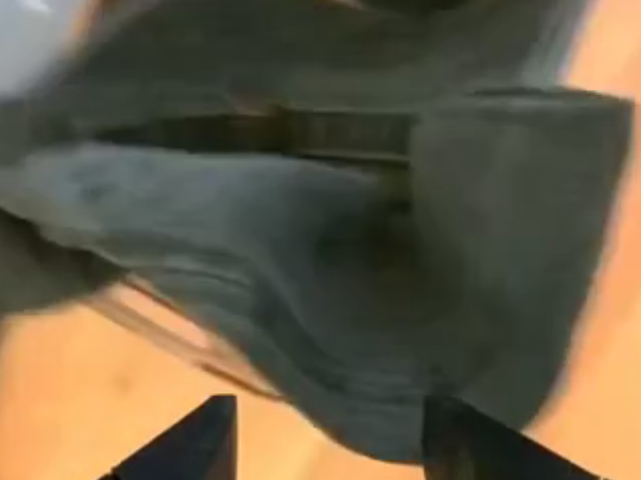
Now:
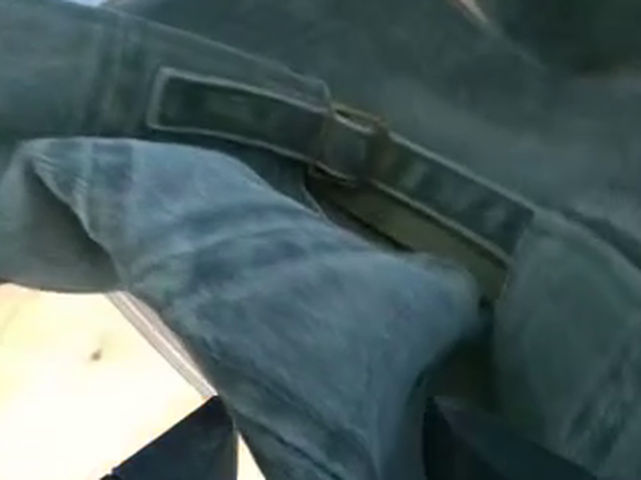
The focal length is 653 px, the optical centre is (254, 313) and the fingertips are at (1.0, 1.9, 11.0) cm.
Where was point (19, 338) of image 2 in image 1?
[56, 392]
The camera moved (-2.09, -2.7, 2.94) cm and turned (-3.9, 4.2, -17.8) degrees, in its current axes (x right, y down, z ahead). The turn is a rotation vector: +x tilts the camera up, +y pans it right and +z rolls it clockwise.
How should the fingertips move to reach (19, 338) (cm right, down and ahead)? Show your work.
In image 1: (56, 392)
Lens distortion: small
Corrected for the turn = (56, 392) rotated by (3.9, -4.2, 17.8) degrees = (-4, 276)
Disparity in y = 276 − 338 = -62 px
Pixels from centre = 276 − 313 = -37 px
Depth = (focal length × move down − pixels from centre × move ahead) ÷ disparity = (653 × (-2.7) − (-37) × 2.94) ÷ (-62) = (-1763.1 − (-108.78)) ÷ (-62) = -1654.32 ÷ (-62) = 26.7 cm
Right of the camera = (x − centre x) × depth ÷ focal length = (19 − 254) × 26.7 ÷ 653 = -9.6 cm
Down from the camera = (y − centre y) × depth ÷ focal length = (338 − 313) × 26.7 ÷ 653 = 1.0 cm
Offset = (right, down, depth) − fingertips = (-9.6, 1.0, 26.7) − (1.0, 1.9, 11.0) = (-10.6, -0.9, 15.7) cm
Between the fingers? no
